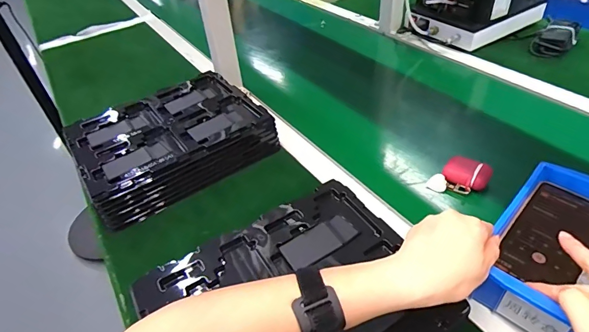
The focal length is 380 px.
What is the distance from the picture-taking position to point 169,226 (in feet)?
1.636

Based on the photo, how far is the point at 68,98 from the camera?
80.8 centimetres

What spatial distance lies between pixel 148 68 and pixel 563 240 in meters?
0.896

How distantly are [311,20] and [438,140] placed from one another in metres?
0.459

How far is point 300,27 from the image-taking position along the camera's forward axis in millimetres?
973

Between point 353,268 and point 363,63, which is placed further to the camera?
point 363,63

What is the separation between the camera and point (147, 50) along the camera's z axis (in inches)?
37.08

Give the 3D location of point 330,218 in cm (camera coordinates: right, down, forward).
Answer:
(4.3, 6.2, 44.8)

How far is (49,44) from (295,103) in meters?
0.619

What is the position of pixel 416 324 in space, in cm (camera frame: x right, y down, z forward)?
(11.1, 14.3, 34.5)

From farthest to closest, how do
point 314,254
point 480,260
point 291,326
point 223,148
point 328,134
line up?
1. point 328,134
2. point 223,148
3. point 314,254
4. point 480,260
5. point 291,326

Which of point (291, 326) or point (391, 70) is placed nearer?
point (291, 326)

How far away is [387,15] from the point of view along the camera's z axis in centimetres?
90.3

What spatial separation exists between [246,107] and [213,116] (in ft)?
0.177

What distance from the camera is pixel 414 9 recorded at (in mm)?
873

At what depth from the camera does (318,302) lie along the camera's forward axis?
0.285 metres

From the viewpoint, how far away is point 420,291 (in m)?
0.301

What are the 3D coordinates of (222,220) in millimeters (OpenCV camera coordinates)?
(-96, 72, 506)

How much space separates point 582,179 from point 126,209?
1.838 feet

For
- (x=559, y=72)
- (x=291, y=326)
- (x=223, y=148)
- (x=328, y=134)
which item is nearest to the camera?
(x=291, y=326)

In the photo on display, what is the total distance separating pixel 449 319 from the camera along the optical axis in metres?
0.349

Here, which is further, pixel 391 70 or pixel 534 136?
pixel 391 70

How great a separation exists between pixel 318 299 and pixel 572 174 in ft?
1.185
